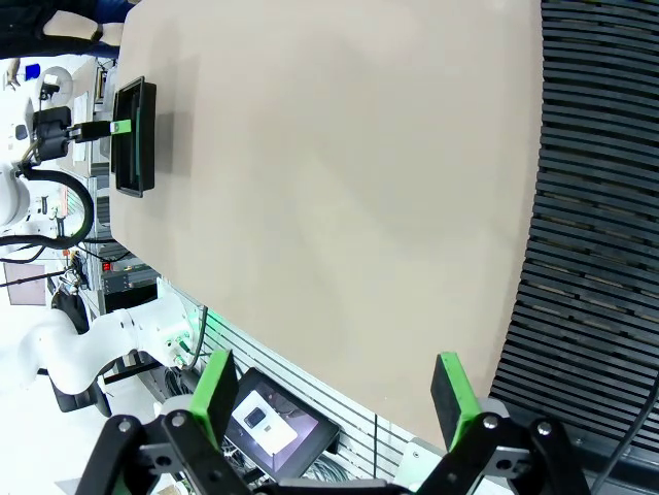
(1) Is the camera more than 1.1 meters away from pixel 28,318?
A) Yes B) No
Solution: A)
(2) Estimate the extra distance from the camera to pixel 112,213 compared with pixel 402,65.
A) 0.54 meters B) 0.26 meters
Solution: A)
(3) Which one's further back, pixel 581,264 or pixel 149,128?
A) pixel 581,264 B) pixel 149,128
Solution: B)
